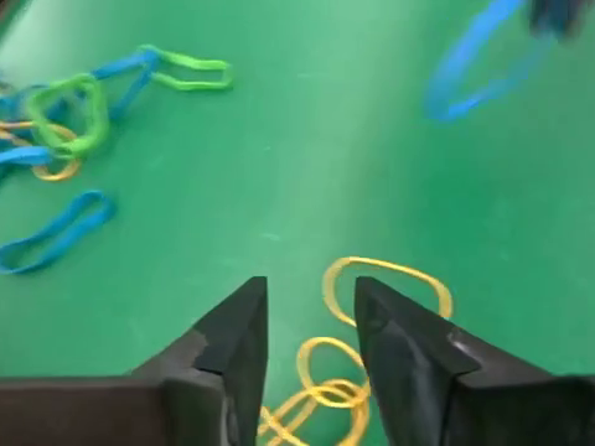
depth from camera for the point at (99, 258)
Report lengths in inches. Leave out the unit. 9.1
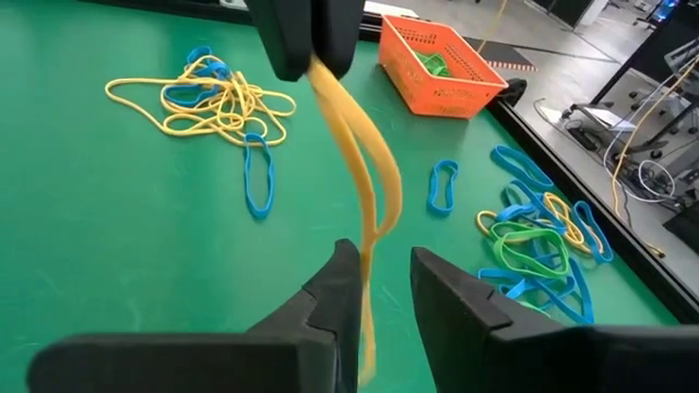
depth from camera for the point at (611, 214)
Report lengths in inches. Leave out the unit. 14.1
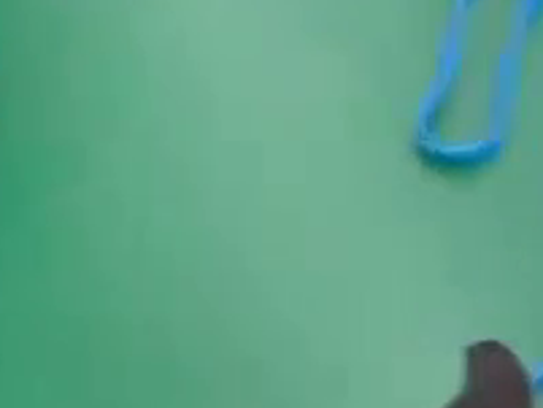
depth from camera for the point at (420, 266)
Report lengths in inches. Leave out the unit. 8.0
